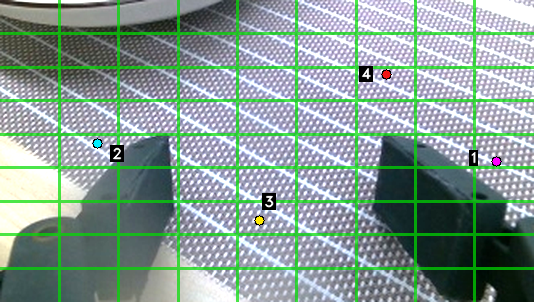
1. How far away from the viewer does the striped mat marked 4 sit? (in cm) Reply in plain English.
The depth of the striped mat marked 4 is 13.6 centimetres.
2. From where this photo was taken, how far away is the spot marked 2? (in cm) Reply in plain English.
The z-distance from the camera to the spot marked 2 is 11.5 centimetres.
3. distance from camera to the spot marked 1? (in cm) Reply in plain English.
From the lens, the spot marked 1 is about 12.0 centimetres away.
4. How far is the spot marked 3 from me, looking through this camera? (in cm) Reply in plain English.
In camera coordinates, the spot marked 3 has a depth of 10.6 centimetres.
